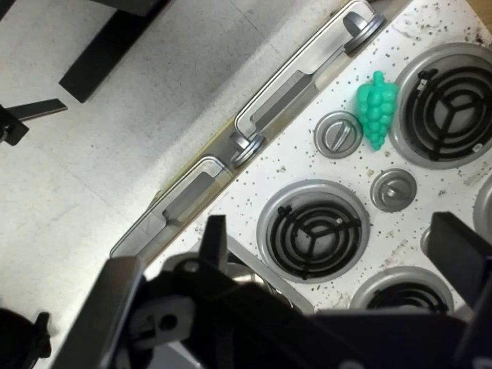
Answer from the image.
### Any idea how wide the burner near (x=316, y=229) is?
roughly 4.1 inches

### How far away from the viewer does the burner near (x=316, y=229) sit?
Looks like 17.4 inches.

